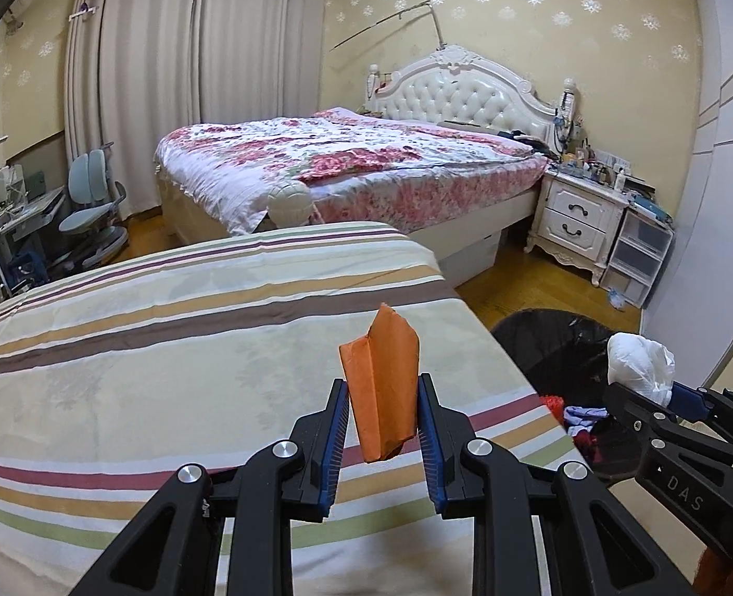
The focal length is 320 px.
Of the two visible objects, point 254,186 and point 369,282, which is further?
point 254,186

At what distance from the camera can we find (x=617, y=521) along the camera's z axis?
0.041 metres

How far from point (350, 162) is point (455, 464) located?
79.5 centimetres

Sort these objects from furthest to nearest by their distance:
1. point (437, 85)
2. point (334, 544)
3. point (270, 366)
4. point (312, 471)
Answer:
point (437, 85)
point (270, 366)
point (334, 544)
point (312, 471)

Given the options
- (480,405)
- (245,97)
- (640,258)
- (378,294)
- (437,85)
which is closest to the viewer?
(480,405)

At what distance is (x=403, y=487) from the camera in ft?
0.491

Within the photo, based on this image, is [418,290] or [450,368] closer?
[450,368]

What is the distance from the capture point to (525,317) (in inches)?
15.72

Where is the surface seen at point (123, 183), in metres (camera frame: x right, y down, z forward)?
(-2.057, -0.976, 1.980)

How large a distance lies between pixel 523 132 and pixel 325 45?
2.333 metres

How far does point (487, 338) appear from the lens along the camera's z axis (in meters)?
0.255

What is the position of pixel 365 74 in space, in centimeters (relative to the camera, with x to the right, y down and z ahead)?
(-3.5, -225.4, 264.4)

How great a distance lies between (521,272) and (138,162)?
2971mm

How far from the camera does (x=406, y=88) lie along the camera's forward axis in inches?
92.18

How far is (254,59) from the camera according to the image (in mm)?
2202

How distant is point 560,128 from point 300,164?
1.854 metres

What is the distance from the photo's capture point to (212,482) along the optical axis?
6.5 cm

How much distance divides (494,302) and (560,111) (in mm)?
1444

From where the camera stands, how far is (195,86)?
6.509 ft

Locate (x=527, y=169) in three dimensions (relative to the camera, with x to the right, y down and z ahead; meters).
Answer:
(0.809, -0.667, 1.387)

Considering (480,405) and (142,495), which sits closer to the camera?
(142,495)

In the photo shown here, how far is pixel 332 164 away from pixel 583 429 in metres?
0.770

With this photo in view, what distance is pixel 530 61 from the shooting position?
158.4cm
